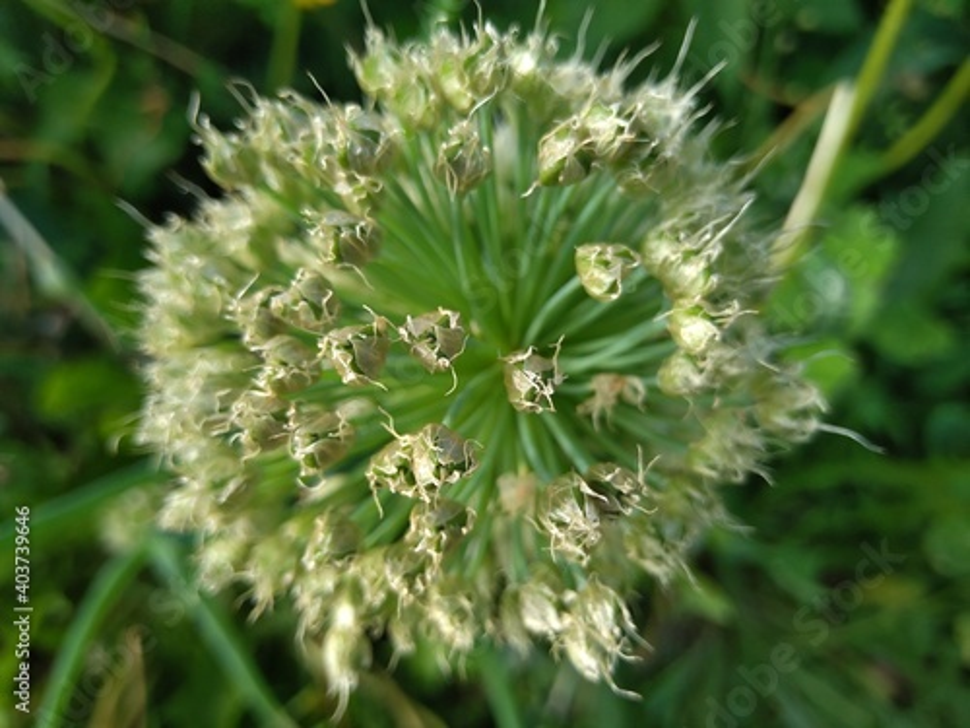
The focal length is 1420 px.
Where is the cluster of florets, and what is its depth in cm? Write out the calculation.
Pixel: (462, 352)
Edge pixels: (171, 527), (742, 183)
Apparent span = √((742 − 171)² + (527 − 183)²) = 667 px
True span ≈ 6.0 cm
Distance = focal length × true span ÷ apparent span = 1420 × 6.0 ÷ 667 = 12.8 cm
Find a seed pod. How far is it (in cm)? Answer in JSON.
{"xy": [423, 463], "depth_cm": 11.5}
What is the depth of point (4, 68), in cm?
16.0
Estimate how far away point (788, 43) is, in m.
0.170
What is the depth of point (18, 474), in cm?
17.5
